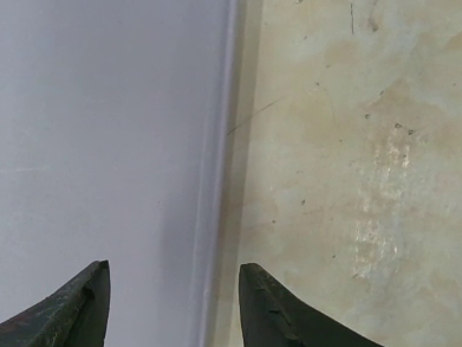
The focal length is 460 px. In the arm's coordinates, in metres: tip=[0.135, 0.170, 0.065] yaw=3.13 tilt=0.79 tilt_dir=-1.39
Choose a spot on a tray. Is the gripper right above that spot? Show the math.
Tray: pixel (19, 83)
Where the gripper would land: (200, 246)
Gap right in the image: about -0.082 m
Gap up in the image: about 0.072 m
Image right, in the arm's axes = (cos(yaw), sin(yaw)) = (cos(3.13), sin(3.13)) = (-1.000, 0.012)
Image up, in the arm's axes = (-sin(yaw), cos(yaw)) = (-0.012, -1.000)
Move = gap right * image right + gap up * image up = -0.082 * (-1.000, 0.012) + 0.072 * (-0.012, -1.000) = (0.081, -0.073) m
Target = tip + move = (0.135, 0.170) + (0.081, -0.073) = (0.216, 0.097) m
Length of the move = sqrt(0.081^2 + (-0.073)^2) = 0.109 m
Lined up (within 0.02 m)? 0.109 >= 0.02, so no
